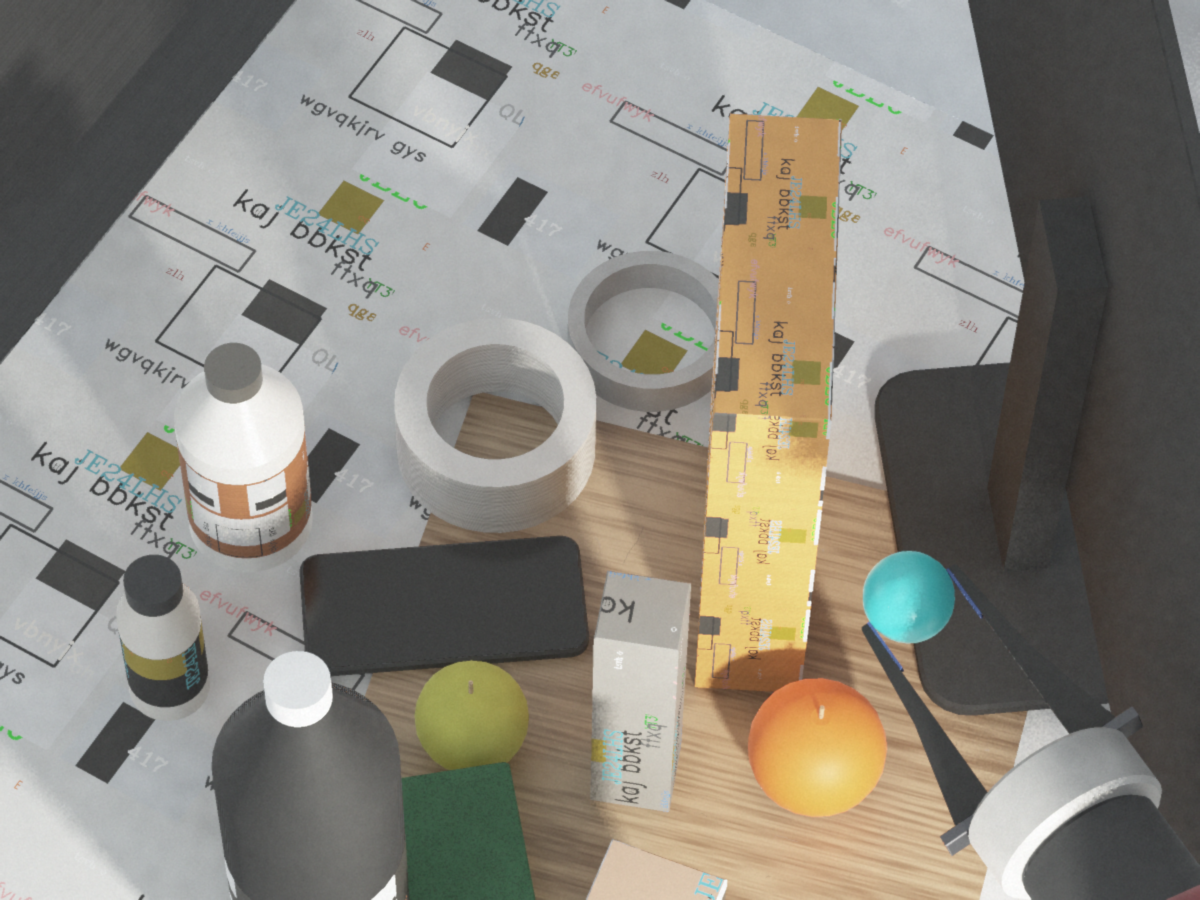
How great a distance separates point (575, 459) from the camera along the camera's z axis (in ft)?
7.08

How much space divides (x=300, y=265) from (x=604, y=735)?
0.40 metres

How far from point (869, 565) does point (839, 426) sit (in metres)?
0.09

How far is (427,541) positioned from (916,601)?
1.442 feet

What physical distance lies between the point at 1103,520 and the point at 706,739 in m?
0.26

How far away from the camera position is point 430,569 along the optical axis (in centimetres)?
215.8

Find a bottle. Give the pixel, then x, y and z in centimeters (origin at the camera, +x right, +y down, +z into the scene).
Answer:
[243,461], at (-18.8, 0.6, 207.7)

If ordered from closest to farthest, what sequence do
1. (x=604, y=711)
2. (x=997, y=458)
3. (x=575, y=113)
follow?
(x=604, y=711) → (x=997, y=458) → (x=575, y=113)

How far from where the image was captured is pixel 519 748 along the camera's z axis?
2.09 m

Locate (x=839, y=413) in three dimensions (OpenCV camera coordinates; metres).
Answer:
(0.135, -0.021, 2.229)

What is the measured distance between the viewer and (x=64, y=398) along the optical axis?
7.311 feet

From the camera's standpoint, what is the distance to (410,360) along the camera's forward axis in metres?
2.18

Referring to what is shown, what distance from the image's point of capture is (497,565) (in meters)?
2.16

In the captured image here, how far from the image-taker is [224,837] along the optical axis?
1.86 metres

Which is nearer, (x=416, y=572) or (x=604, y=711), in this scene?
(x=604, y=711)

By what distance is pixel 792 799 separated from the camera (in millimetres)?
2052

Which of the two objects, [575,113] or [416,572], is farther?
[575,113]

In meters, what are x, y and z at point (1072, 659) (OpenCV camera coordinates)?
(0.255, 0.113, 2.131)
